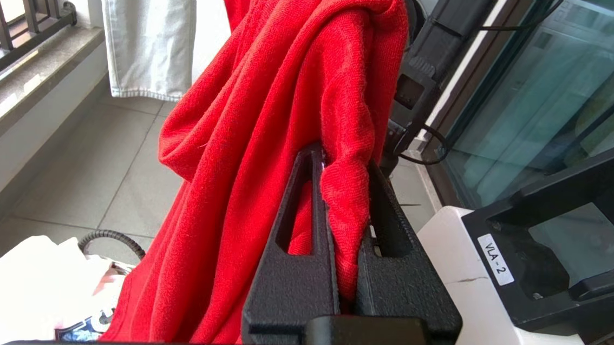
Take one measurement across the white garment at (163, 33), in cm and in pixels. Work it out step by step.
Actual span ~ 19.8 cm
Endpoints: (105, 33), (195, 33)
Apparent span = 195 - 105 = 90 px
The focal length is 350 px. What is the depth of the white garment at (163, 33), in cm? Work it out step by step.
Distance = focal length * actual span / apparent span = 350 * 19.8 / 90 = 77.0 cm
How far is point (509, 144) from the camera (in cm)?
167.4
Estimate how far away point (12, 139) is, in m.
0.954
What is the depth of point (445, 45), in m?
0.493
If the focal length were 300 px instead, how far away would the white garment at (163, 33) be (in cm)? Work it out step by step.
Distance = focal length * actual span / apparent span = 300 * 19.8 / 90 = 66.0 cm
